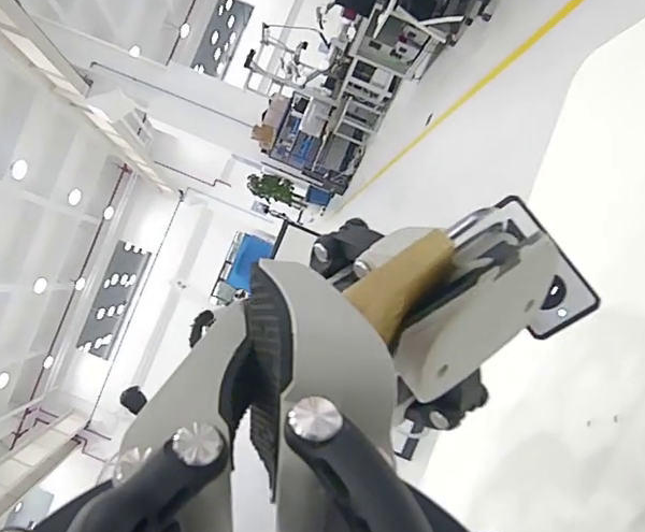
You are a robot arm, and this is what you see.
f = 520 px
[INFO] less depth (the spot at (31, 316) vs the spot at (325, 148)): spot at (31, 316)
[INFO] the spot at (562, 433) / the spot at (325, 148) distance (feet): 20.0
[INFO] excess range of the spot at (182, 257) relative to the spot at (506, 101) (feet): 11.3
[INFO] the spot at (511, 177) z-depth (feet): 8.2
[INFO] the spot at (562, 433) camera depth (feet): 1.3
[INFO] the spot at (6, 133) camera depth (feet): 13.4
[INFO] the spot at (6, 133) to the spot at (511, 177) dist (feet): 13.0
[INFO] Distance (the spot at (182, 257), the spot at (506, 101)) (feet): 14.6
